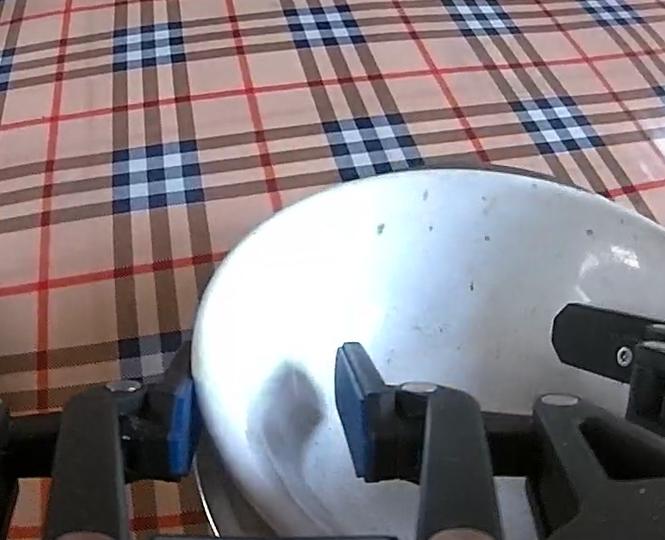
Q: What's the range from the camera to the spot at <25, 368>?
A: approximately 22.1 centimeters
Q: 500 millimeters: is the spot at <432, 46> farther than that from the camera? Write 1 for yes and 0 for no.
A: 0
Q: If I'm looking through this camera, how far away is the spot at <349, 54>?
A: approximately 33.4 centimeters
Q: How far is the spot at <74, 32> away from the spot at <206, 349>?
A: approximately 28.4 centimeters
